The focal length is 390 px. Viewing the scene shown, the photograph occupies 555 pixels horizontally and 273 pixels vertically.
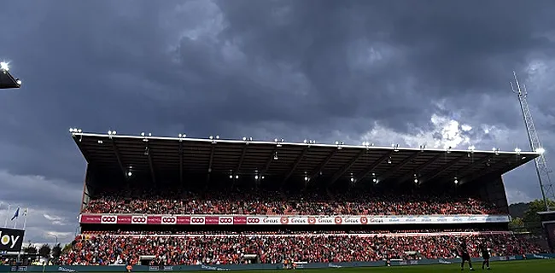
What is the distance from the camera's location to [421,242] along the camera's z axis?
55.1m

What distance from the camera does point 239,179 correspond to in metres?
60.3

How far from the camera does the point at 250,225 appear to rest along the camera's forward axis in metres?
54.8

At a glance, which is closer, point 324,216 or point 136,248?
point 136,248

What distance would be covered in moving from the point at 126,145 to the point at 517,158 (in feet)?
173

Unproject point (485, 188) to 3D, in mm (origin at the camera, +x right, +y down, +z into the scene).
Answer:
(35454, 8809, 66375)

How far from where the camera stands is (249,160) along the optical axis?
173ft

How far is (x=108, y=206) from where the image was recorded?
166ft

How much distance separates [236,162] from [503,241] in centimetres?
4122

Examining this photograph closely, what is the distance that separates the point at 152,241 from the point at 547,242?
5617 centimetres

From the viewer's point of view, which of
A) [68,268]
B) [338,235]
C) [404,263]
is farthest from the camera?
[338,235]

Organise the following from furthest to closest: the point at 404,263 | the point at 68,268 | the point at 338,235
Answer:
the point at 338,235, the point at 404,263, the point at 68,268

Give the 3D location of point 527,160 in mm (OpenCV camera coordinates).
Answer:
(36373, 3544, 56688)

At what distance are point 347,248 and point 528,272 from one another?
102 feet

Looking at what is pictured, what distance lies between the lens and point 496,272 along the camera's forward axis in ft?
72.6

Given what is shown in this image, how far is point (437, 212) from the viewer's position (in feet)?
197

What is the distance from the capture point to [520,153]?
177 ft

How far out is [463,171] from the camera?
6097cm

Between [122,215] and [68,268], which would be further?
[122,215]

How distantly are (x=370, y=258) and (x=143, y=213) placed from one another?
2993cm

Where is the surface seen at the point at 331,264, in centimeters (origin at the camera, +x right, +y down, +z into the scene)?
(608, 1431, 4362)

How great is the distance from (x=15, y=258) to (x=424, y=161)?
195 ft

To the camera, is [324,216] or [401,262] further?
[324,216]
